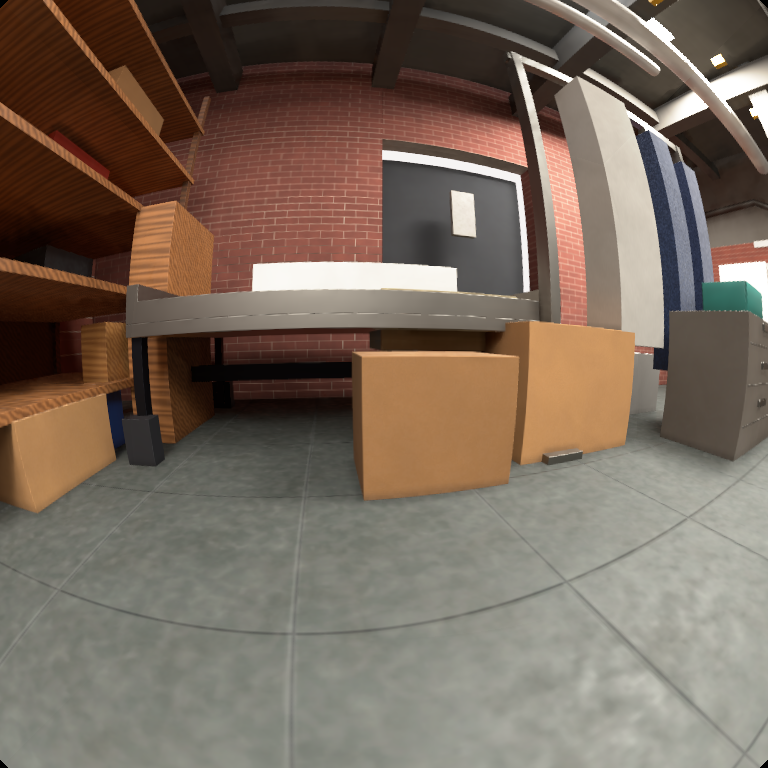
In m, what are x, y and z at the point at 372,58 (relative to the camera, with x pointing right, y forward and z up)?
(-0.135, 2.418, 3.812)

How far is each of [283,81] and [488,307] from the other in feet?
11.874

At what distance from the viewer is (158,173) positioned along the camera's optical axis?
5.219 feet

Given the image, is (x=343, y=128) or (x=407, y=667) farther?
(x=343, y=128)

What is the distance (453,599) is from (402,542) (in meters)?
0.249

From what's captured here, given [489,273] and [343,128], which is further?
[489,273]

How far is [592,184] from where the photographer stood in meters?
1.328

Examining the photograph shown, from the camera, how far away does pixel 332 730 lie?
26.7 cm

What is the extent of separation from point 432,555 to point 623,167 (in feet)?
7.166

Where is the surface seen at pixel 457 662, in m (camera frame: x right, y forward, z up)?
(0.126, 0.402, -0.479)

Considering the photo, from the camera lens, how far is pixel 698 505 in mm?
711

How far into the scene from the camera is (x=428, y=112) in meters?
2.735

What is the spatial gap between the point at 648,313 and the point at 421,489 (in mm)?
1570

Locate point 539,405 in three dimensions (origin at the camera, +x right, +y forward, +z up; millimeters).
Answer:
(667, 1279, -92)

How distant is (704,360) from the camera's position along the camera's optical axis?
1163 millimetres

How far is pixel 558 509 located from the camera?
90.1 centimetres

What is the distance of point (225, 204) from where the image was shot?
255.7 centimetres

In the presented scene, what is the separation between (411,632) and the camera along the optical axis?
1.586 ft

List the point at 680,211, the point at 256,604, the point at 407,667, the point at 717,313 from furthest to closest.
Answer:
the point at 680,211, the point at 717,313, the point at 256,604, the point at 407,667

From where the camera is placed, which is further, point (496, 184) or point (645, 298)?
point (496, 184)

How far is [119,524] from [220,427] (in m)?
1.203

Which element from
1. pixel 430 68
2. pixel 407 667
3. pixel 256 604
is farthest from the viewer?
pixel 430 68

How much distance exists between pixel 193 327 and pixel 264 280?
1.620 ft
